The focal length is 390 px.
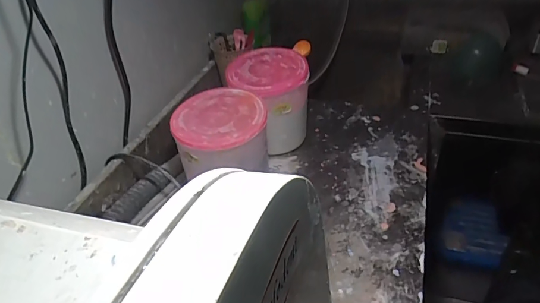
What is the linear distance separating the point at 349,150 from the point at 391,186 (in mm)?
125

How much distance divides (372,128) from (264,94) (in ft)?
0.901

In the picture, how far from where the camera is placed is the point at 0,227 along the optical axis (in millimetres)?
240

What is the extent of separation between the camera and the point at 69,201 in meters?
0.599

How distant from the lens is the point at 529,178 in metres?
0.926

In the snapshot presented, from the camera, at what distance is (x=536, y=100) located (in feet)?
2.746

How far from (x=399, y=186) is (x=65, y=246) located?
1.957 feet

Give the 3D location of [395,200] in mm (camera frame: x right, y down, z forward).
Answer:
(216, 84, 675)

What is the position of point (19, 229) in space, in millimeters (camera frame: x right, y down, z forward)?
(-149, 47, 235)

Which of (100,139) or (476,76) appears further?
(476,76)

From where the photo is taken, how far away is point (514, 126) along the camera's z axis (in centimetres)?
84.5

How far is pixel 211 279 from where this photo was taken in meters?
0.151

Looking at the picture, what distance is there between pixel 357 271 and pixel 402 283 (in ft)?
0.212

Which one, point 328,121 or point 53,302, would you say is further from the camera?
point 328,121

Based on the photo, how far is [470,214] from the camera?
53.10 inches

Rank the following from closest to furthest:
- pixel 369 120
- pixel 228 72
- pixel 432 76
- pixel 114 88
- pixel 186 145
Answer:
pixel 186 145 → pixel 114 88 → pixel 228 72 → pixel 369 120 → pixel 432 76

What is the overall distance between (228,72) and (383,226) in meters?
0.406

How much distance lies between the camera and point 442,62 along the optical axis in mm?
1023

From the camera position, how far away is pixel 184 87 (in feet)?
2.940

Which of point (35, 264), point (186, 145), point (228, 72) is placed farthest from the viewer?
point (228, 72)

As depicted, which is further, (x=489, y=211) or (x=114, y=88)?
(x=489, y=211)

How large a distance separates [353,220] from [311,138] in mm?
239

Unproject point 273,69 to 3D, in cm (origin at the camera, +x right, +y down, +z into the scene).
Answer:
(0.6, -15.6, 74.9)
